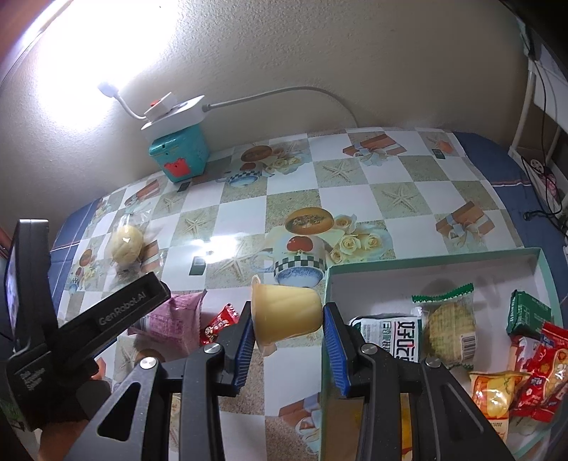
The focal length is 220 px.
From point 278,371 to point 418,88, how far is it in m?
0.473

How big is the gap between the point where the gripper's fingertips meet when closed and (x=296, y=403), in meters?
0.091

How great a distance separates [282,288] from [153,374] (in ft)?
0.270

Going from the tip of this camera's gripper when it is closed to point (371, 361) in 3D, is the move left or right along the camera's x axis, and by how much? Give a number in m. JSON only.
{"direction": "right", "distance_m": 0.030}

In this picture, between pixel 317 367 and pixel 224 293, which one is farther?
pixel 224 293

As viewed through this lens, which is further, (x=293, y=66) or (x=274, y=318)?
(x=293, y=66)

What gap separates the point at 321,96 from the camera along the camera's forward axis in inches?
11.61

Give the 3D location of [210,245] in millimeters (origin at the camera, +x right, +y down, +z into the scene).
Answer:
(-92, -6, 249)

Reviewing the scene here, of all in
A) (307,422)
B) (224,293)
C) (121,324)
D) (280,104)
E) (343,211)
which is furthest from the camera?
(280,104)

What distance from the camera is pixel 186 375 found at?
61mm

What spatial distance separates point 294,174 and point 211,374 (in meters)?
0.274

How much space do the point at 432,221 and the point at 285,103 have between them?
0.947 feet

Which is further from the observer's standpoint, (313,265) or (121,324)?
(313,265)

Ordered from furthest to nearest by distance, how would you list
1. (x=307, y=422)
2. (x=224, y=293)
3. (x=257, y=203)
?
1. (x=257, y=203)
2. (x=224, y=293)
3. (x=307, y=422)

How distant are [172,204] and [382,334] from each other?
33.6 centimetres

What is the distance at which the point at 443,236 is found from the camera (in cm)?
20.0

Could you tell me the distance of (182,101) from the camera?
277 mm

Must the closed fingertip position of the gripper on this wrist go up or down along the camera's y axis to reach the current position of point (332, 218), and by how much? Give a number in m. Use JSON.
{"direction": "up", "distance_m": 0.071}

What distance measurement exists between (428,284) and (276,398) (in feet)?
0.562

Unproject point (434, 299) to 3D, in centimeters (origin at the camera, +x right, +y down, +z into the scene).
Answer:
(13.0, 4.4, 15.8)

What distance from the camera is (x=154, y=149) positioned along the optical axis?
0.899 ft

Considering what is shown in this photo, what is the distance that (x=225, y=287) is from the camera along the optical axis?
0.709 ft

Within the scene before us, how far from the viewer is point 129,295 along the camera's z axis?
104 millimetres

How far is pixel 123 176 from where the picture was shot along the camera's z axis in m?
0.381

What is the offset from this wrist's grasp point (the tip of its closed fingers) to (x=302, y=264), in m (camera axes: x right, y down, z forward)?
(0.014, -0.022, 0.086)

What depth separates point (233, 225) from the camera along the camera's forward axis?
0.259 metres

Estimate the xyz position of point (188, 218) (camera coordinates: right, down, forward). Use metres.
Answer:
(-0.139, -0.045, 0.283)
